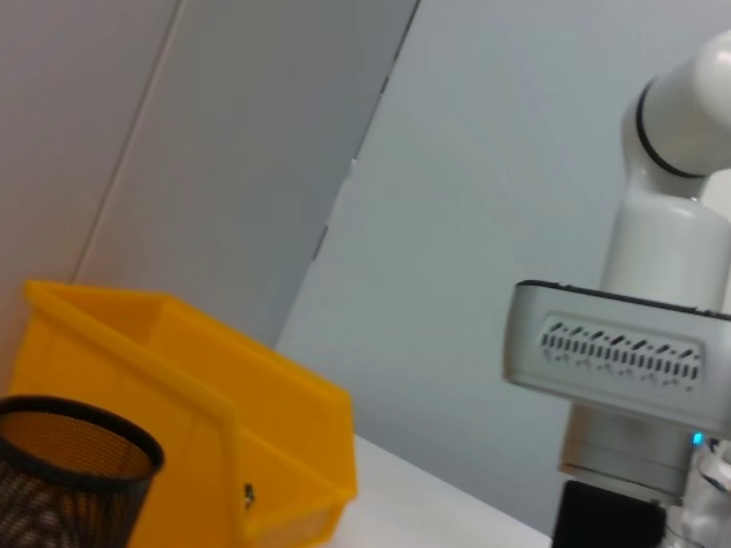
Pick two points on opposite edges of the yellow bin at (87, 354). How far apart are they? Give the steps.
Physical size: about 23.6 cm
Opposite edges: (19, 358), (333, 529)
Size in the image = sqrt((333 - 19)^2 + (529 - 358)^2) = 358 px
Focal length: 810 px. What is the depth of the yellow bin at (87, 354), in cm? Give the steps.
Distance from the camera = focal length * physical size / size in the image = 810 * 23.6 / 358 = 53.4 cm
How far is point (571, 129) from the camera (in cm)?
94.9
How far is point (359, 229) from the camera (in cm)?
97.0
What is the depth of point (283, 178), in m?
0.821
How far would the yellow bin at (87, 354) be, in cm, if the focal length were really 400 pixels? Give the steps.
Distance from the camera = focal length * physical size / size in the image = 400 * 23.6 / 358 = 26.4 cm
